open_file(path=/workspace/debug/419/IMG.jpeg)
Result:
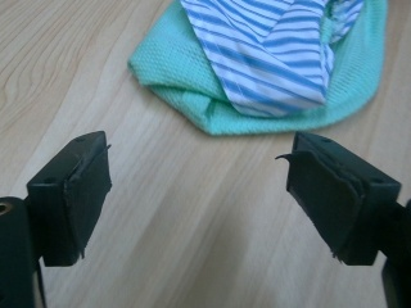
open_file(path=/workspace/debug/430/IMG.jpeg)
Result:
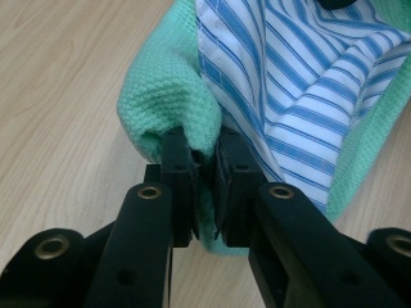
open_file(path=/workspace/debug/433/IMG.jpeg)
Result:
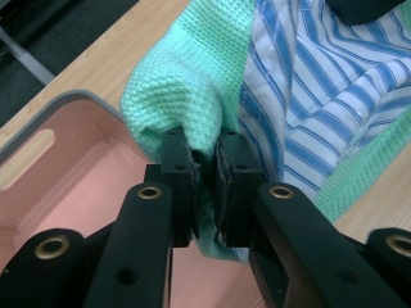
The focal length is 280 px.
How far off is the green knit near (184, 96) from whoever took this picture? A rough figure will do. Approximately 10 cm.
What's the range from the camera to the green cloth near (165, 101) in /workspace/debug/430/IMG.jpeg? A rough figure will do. Approximately 10 cm.
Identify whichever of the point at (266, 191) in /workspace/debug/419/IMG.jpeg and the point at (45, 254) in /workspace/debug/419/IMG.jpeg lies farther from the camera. The point at (266, 191) in /workspace/debug/419/IMG.jpeg.
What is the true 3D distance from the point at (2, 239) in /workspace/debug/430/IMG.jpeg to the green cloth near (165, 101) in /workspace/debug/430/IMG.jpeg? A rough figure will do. Approximately 16 cm.
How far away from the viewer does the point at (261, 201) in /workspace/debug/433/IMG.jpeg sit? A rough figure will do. Approximately 7 cm.
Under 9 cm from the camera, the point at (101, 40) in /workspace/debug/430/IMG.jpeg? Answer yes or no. No.
